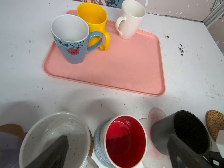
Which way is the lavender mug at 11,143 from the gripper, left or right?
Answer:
left
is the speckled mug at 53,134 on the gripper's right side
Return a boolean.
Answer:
false
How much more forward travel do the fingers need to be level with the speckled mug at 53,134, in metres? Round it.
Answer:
0.09 m
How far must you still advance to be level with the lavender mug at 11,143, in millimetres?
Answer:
48 mm
